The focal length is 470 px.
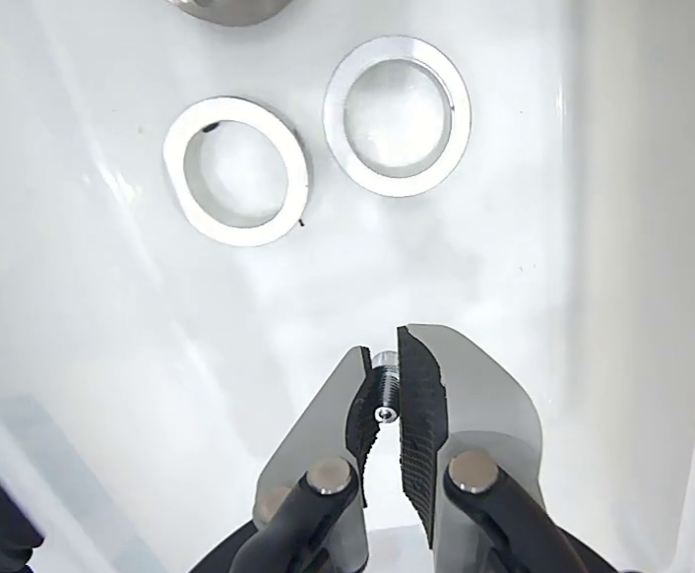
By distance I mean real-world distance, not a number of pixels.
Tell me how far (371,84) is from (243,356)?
0.418 ft

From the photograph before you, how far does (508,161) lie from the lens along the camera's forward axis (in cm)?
18.0

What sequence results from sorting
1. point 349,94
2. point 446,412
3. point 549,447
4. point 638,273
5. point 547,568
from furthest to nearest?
1. point 549,447
2. point 349,94
3. point 638,273
4. point 446,412
5. point 547,568

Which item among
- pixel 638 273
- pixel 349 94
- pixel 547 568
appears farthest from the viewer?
pixel 349 94

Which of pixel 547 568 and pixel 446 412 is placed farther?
pixel 446 412

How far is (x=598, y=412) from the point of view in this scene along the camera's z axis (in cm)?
21.1

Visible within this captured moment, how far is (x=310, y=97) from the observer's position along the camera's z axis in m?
0.180

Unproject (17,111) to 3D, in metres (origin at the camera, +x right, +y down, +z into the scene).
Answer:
(-0.116, -0.060, 0.191)

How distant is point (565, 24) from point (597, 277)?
9.5 cm

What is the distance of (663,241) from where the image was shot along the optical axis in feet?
0.421

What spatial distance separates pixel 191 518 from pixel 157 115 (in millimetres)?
162

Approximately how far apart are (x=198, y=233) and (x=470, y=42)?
0.406ft

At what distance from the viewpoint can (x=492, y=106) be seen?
17.4cm

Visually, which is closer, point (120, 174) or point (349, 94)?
point (349, 94)

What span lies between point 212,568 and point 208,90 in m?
0.157

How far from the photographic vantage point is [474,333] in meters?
0.209

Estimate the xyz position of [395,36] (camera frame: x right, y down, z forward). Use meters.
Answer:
(0.014, -0.077, 0.158)

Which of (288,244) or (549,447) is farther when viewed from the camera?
(549,447)

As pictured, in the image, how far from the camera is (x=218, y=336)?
8.73 inches

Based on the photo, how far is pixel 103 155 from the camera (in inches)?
7.70

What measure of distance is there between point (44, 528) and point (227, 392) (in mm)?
100

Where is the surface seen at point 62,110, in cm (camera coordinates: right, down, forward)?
(-10.0, -6.0, 19.1)

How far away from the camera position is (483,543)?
0.242ft
